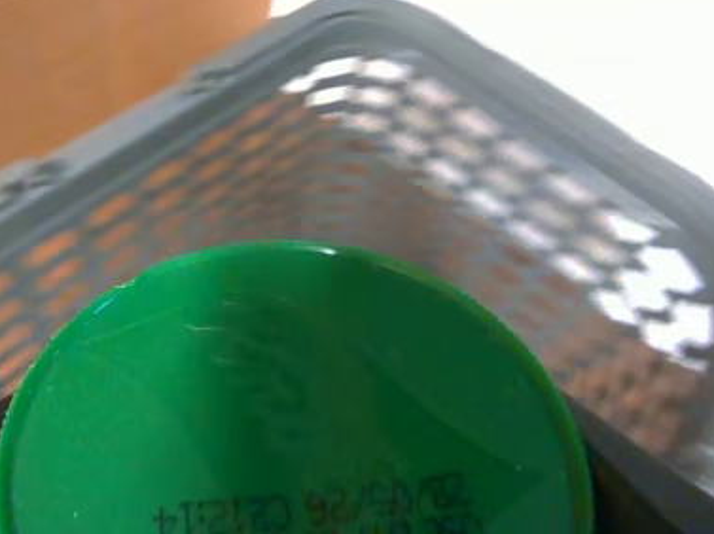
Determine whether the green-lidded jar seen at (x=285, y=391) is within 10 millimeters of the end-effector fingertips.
no

